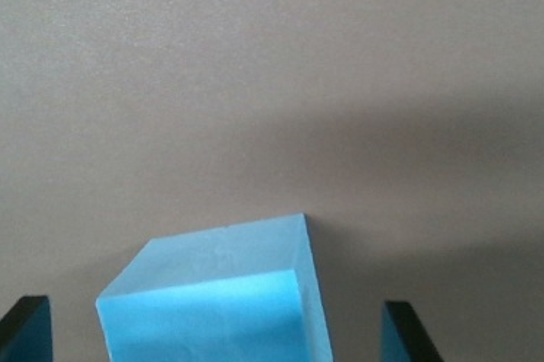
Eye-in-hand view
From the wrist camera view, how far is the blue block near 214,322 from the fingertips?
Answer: around 20 mm
